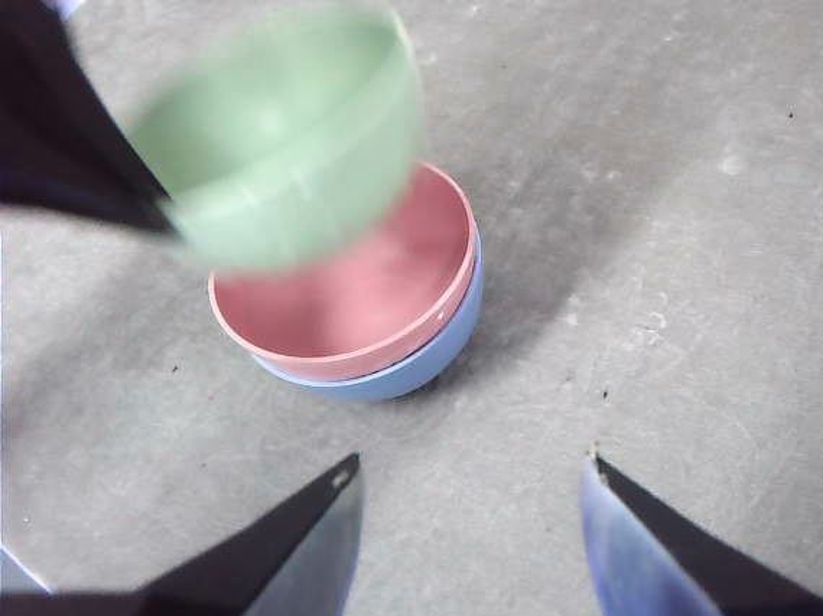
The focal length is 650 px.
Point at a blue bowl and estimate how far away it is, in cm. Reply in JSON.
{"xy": [428, 361], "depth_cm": 33.7}
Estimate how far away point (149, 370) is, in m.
0.466
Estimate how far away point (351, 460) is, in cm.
12.9
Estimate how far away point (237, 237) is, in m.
0.231
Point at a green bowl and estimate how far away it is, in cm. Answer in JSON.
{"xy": [280, 144], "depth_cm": 32.8}
